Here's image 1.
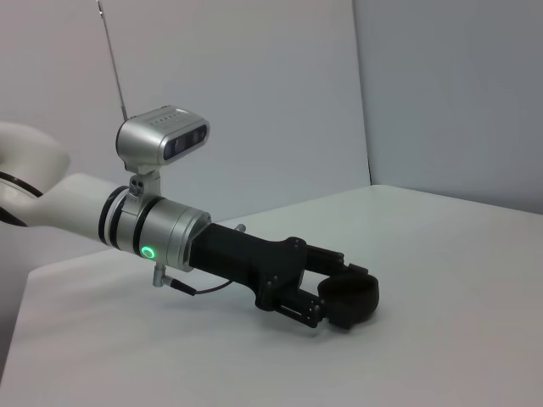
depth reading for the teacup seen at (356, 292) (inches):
16.9
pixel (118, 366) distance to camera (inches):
16.4
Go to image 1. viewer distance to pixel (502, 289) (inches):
17.7
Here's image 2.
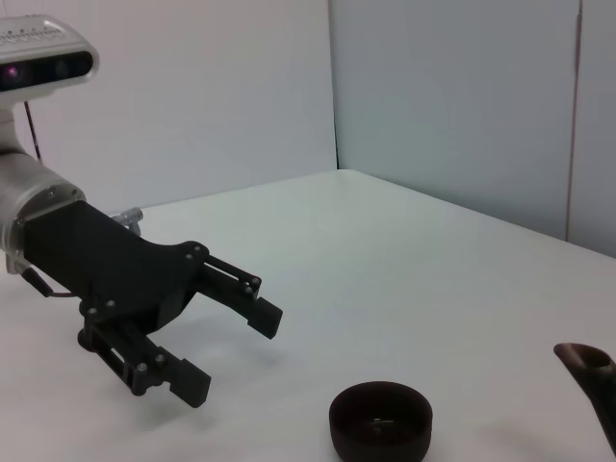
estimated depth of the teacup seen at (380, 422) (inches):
12.5
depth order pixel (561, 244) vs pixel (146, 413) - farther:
pixel (561, 244)
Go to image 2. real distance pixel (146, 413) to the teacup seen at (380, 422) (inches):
5.6
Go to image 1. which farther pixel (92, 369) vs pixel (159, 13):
pixel (159, 13)
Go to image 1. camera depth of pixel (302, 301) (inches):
16.1
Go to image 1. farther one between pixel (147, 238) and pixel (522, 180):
pixel (522, 180)
